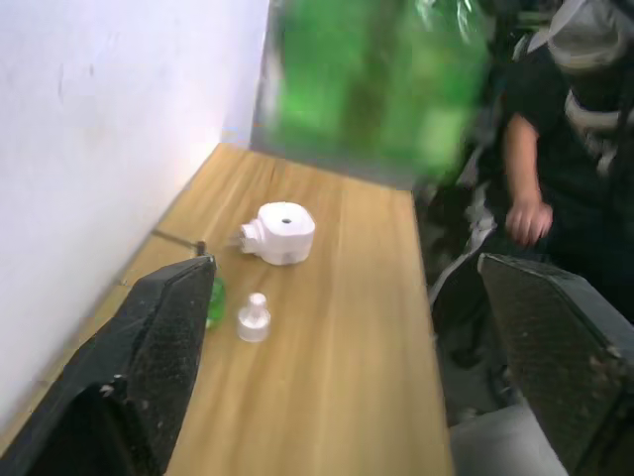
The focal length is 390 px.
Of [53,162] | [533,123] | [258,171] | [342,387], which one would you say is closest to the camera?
[53,162]

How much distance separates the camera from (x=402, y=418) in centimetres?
29.4

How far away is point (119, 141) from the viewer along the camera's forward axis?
29.0cm

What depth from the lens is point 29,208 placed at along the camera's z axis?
8.51 inches

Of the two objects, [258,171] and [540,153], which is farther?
[540,153]

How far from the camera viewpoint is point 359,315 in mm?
369

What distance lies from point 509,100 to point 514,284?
92.1 cm

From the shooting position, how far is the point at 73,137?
23.7 cm

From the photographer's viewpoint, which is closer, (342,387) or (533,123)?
(342,387)

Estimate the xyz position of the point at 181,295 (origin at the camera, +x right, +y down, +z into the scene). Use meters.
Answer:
(-0.027, 0.013, 0.080)

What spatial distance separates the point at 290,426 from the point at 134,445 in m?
0.234

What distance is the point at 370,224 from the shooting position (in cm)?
50.5

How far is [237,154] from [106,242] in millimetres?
301

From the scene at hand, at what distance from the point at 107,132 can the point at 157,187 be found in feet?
0.382

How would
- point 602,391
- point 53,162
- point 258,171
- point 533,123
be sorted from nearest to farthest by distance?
point 602,391, point 53,162, point 258,171, point 533,123

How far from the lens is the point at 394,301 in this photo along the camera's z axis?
0.395m

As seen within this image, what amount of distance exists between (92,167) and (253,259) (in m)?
0.178

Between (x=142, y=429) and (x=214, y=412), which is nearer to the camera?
(x=142, y=429)

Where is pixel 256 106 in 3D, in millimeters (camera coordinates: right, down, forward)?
(-103, -232, 723)

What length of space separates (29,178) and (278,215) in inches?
8.86

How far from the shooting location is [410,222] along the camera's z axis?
1.740 feet

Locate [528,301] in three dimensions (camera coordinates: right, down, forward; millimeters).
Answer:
(45, 14, 81)

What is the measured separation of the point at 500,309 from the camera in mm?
92
